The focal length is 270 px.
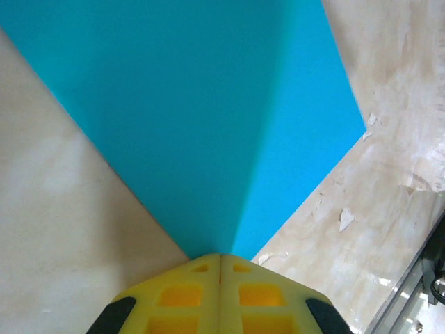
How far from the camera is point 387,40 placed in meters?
0.149

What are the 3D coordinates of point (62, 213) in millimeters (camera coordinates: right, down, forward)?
(-36, 10, 64)

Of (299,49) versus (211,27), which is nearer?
(211,27)

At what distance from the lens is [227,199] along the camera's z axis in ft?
0.306

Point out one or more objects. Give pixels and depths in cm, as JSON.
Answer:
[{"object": "paper", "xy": [209, 104], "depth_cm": 8.3}]

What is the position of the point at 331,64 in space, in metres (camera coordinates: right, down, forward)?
(0.049, -0.046, 0.118)

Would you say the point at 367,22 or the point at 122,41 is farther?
the point at 367,22

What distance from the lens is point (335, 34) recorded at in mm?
119

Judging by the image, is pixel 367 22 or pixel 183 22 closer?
pixel 183 22

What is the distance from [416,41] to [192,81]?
6.82 inches

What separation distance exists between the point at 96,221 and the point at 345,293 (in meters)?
0.154

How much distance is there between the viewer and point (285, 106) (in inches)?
4.10

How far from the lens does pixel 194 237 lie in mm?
88

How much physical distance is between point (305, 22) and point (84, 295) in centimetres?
11.7

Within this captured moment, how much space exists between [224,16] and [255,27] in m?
0.013

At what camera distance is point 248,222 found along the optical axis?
0.101 meters

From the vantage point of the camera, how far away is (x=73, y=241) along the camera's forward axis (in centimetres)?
6.6

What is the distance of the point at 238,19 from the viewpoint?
3.36 inches
